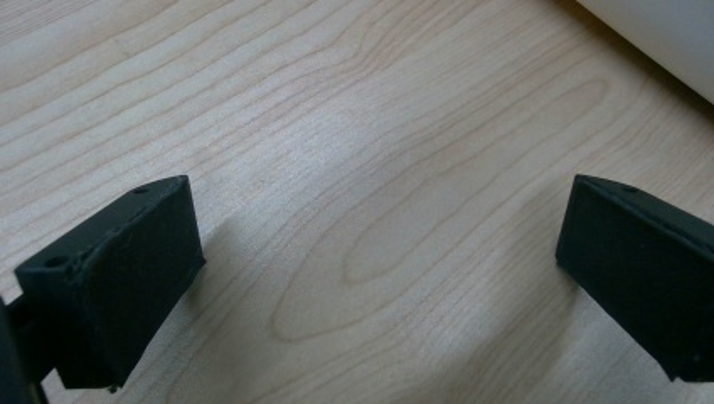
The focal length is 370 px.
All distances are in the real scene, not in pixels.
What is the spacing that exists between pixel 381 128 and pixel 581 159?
6.2 centimetres

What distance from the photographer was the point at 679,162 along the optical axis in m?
0.11

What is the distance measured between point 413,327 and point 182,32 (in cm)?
11.9

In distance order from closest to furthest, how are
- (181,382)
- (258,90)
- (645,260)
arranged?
1. (645,260)
2. (181,382)
3. (258,90)

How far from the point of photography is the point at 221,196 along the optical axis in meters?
0.10

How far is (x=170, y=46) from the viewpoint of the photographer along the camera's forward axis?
0.12 m

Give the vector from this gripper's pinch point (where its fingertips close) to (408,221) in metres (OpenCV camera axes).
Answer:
(0.004, -0.001, -0.010)

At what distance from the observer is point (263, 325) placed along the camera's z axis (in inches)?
3.63

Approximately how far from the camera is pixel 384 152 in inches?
4.31

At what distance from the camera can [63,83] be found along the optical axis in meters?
0.11

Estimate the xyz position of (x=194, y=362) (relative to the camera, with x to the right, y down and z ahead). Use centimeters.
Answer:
(-3.9, 4.0, 8.9)

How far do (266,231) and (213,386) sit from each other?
0.131ft

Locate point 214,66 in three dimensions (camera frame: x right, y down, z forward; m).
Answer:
(-0.046, -0.044, 0.118)

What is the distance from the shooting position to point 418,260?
9.9 centimetres

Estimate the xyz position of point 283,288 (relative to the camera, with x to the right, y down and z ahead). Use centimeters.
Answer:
(-1.9, 2.3, 9.5)

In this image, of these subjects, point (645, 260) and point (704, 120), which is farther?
point (704, 120)

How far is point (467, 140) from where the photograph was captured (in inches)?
4.40

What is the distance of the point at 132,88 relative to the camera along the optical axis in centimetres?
11.4

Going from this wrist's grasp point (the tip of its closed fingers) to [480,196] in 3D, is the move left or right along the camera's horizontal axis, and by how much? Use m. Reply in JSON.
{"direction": "right", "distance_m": 0.026}

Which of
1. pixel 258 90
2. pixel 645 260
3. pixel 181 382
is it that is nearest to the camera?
pixel 645 260

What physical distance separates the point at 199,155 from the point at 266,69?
1.40 inches

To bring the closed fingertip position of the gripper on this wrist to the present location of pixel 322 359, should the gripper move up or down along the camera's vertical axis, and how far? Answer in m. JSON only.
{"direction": "down", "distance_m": 0.032}

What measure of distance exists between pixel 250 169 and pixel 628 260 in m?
0.09

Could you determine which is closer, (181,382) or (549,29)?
(181,382)

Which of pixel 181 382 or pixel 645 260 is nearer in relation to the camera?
pixel 645 260

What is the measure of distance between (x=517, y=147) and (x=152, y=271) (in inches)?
4.04

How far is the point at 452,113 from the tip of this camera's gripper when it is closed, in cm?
4.0
